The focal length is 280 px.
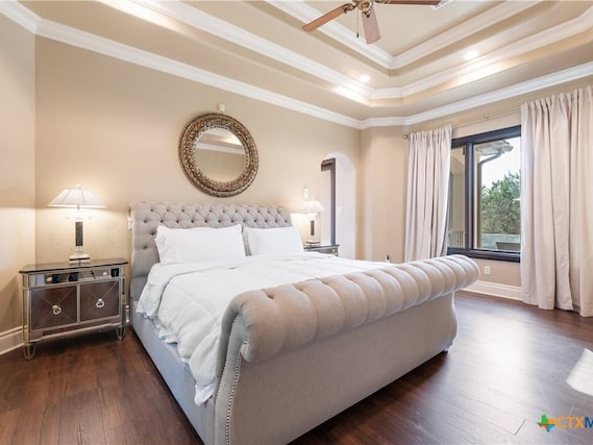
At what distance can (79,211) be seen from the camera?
8.61ft

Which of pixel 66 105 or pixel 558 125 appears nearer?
pixel 66 105

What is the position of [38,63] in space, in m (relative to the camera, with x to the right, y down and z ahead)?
(-2.30, -1.42, 2.48)

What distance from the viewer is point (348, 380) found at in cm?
152

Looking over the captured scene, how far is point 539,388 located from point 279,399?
5.73 ft

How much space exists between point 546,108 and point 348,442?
4.30 metres

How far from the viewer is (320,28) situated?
3079 millimetres

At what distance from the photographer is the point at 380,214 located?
197 inches

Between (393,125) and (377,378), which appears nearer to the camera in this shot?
(377,378)

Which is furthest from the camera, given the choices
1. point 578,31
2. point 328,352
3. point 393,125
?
point 393,125

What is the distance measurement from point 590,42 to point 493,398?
137 inches

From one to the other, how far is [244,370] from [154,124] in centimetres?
287

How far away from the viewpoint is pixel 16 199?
7.68ft

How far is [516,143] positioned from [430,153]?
1.09 metres

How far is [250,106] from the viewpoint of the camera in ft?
12.4

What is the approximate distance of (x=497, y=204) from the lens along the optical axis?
422 centimetres

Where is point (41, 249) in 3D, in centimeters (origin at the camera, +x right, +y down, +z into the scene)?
(-230, 24, 252)

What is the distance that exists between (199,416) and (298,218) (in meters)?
3.29

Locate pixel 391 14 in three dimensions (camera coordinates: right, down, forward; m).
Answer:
(0.98, -2.17, 2.96)

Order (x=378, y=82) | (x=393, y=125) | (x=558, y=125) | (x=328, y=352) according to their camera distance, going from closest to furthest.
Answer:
(x=328, y=352), (x=558, y=125), (x=378, y=82), (x=393, y=125)

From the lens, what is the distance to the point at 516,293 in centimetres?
388

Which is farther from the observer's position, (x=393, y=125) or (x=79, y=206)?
(x=393, y=125)

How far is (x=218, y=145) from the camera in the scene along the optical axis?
3.48 meters
